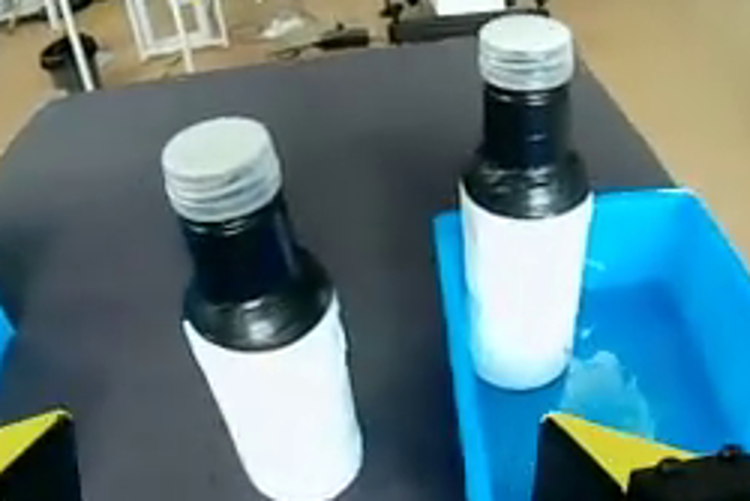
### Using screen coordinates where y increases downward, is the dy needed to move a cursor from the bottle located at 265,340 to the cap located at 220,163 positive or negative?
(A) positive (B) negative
(B)

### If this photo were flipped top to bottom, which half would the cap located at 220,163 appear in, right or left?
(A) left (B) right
(A)

